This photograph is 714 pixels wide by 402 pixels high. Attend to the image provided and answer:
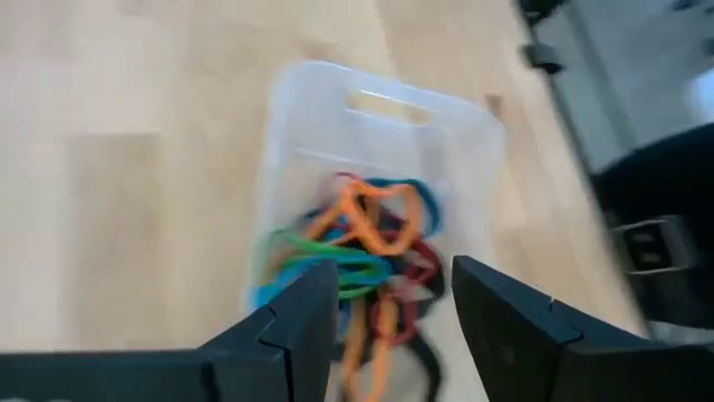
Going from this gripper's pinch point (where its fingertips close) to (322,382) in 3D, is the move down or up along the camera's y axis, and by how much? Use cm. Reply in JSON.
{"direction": "down", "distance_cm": 2.2}

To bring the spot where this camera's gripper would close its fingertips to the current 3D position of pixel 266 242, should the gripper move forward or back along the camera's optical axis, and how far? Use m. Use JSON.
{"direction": "forward", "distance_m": 0.117}

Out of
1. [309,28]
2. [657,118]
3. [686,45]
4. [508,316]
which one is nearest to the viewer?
[508,316]

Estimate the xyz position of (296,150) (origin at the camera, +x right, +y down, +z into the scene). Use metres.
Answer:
(-0.045, -0.038, 0.253)

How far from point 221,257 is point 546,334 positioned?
0.191 metres

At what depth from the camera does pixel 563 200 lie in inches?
13.36

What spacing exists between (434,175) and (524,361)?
23.2 cm

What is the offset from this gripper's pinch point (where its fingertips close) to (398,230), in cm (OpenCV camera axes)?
(1.4, -0.3, 11.8)

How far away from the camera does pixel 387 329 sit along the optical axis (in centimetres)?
21.0

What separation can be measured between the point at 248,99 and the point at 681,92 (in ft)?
10.240

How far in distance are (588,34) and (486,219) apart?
2.510 meters

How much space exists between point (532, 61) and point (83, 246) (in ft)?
1.386

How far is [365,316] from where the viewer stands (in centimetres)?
21.5

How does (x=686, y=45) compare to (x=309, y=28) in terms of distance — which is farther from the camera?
(x=686, y=45)

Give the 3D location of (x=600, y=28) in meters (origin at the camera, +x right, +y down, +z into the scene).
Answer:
(1.511, -1.106, 2.243)

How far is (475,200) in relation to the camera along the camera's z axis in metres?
0.299

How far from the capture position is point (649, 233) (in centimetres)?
31.1

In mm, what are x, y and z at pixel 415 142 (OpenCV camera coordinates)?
(45, -51, 294)

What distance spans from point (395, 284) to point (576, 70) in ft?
7.537

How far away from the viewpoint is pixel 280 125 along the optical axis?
0.255m

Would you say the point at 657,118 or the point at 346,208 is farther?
the point at 657,118

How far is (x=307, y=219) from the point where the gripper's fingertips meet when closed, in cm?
13.9

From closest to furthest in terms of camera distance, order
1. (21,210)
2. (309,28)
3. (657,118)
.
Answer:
(21,210) < (309,28) < (657,118)

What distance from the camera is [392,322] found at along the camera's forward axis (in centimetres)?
21.2

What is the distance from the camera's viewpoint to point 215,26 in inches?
10.22

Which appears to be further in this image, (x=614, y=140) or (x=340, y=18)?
(x=614, y=140)

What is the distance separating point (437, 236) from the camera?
27.4cm
